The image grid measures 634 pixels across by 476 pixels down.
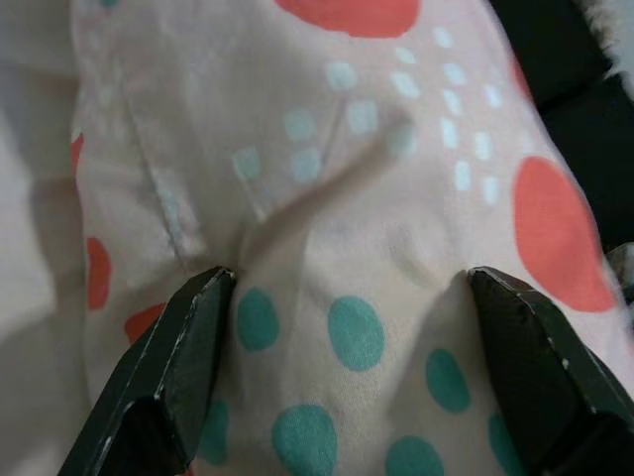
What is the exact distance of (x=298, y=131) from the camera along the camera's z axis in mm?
96

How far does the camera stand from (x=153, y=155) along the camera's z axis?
10.8cm

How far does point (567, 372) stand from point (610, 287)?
10.2 centimetres

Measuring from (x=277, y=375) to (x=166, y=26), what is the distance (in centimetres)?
9.4

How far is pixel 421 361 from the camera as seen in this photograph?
0.091m

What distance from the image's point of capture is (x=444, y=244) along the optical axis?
0.349 feet

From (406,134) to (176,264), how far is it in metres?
0.067

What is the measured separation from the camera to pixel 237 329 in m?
0.092

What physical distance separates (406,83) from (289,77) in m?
0.032

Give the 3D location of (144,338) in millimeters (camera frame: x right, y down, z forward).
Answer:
(-33, 20, 76)

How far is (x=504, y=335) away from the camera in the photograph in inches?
3.54

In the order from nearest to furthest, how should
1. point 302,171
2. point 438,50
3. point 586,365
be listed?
1. point 586,365
2. point 302,171
3. point 438,50

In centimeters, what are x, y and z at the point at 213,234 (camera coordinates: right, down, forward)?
(-2.7, 0.0, 10.4)

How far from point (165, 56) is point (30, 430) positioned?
0.113 metres

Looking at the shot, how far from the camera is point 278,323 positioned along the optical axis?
0.288 feet

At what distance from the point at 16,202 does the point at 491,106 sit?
17.5 cm

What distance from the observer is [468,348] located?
97 millimetres

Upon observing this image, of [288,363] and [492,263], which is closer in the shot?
[288,363]

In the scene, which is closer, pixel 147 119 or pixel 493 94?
pixel 147 119

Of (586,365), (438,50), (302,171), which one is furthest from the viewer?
(438,50)

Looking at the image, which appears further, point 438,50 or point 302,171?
point 438,50

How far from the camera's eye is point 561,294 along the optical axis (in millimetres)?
129

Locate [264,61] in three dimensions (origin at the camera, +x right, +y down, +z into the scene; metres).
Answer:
(-0.013, -0.042, 0.099)
